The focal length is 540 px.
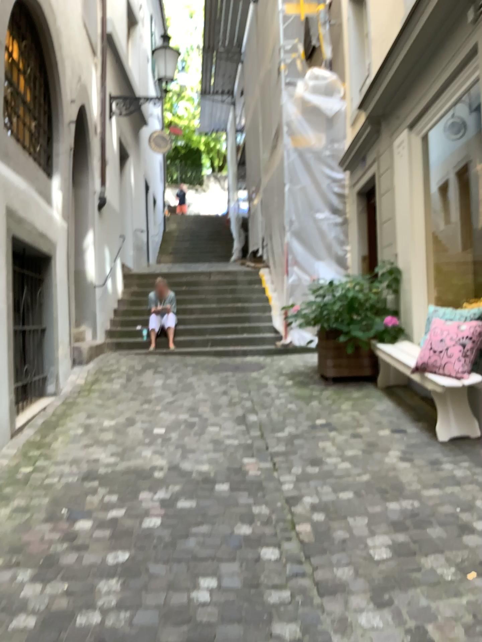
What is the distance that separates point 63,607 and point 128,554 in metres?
0.40

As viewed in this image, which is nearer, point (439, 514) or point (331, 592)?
point (331, 592)

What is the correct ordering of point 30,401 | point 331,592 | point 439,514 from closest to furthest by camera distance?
point 331,592 → point 439,514 → point 30,401

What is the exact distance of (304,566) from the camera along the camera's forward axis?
91.0 inches

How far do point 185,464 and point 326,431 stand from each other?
1.14 meters

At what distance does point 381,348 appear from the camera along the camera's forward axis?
4.61m

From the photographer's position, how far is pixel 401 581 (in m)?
2.16

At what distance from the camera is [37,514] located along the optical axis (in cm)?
280

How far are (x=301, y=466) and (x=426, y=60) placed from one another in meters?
3.30

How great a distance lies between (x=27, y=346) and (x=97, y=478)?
178 cm

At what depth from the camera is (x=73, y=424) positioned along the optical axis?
14.4 feet

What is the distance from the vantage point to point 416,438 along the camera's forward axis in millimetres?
3693

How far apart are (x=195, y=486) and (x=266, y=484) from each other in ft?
1.35

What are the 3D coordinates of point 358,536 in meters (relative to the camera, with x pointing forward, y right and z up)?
(2.51, 0.54, -1.01)

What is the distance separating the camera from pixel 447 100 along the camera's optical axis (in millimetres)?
4227

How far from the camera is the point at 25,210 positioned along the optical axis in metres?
4.35

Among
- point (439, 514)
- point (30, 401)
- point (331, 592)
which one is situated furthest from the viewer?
point (30, 401)

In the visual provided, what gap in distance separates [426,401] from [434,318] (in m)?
0.82

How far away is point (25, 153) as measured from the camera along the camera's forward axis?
14.4 feet

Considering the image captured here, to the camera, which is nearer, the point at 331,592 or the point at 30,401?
the point at 331,592

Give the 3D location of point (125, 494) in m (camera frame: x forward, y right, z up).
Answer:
(3.03, -0.65, -0.98)

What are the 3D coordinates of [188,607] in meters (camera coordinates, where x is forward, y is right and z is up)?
(2.04, -0.20, -1.09)

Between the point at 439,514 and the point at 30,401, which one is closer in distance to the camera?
the point at 439,514
